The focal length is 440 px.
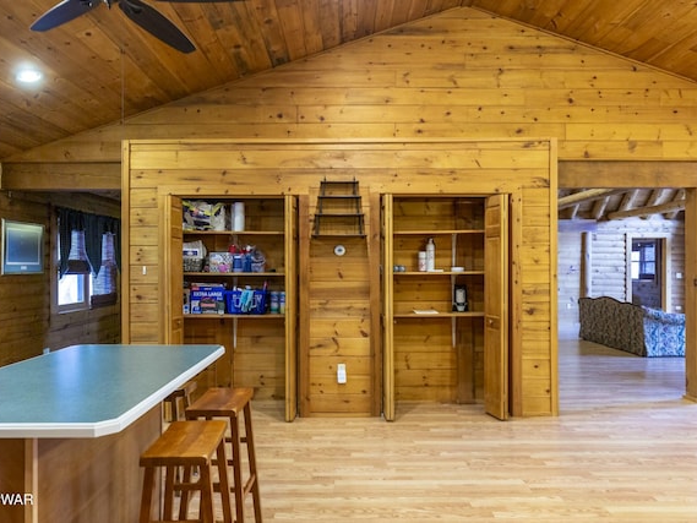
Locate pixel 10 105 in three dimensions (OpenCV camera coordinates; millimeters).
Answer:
(-2893, -1331, 3683)

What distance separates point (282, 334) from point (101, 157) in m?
2.64

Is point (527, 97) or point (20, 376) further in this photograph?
point (527, 97)

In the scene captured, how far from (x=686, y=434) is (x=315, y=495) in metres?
3.14

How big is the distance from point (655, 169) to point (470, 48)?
2249 millimetres

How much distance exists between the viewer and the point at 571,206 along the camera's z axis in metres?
10.0

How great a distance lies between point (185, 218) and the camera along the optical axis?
417 centimetres

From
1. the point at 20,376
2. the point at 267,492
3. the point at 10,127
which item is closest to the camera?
the point at 20,376

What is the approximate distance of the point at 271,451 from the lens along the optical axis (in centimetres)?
329

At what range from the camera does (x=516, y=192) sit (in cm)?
411

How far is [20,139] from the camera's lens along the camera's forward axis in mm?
4252

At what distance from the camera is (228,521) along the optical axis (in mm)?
1737

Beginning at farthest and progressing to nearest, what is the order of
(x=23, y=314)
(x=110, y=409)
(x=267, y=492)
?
(x=23, y=314) → (x=267, y=492) → (x=110, y=409)

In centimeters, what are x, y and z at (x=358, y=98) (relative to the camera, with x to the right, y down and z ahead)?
(10, -165, 448)

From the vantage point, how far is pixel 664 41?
13.7ft

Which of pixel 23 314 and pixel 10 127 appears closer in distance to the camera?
pixel 10 127

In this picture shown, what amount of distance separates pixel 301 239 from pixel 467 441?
2.19 m

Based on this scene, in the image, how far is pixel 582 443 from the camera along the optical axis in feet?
11.4

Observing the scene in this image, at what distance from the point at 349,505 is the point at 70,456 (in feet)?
5.33

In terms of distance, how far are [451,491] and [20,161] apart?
511cm

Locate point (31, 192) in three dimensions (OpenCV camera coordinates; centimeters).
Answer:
(-377, -81, 512)

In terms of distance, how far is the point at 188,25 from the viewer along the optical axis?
341cm

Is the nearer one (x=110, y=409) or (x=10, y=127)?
(x=110, y=409)
